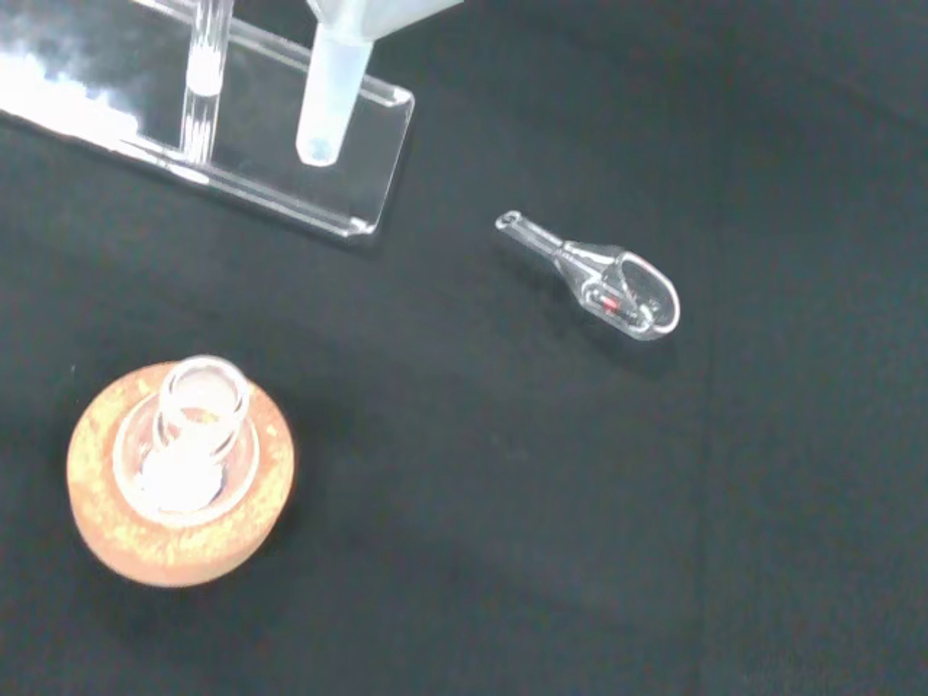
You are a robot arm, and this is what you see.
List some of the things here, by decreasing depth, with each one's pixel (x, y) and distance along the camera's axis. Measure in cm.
clear glass scoop: [612, 283]; 46.2 cm
clear acrylic stand: [196, 93]; 43.3 cm
round-bottom glass flask: [187, 453]; 29.8 cm

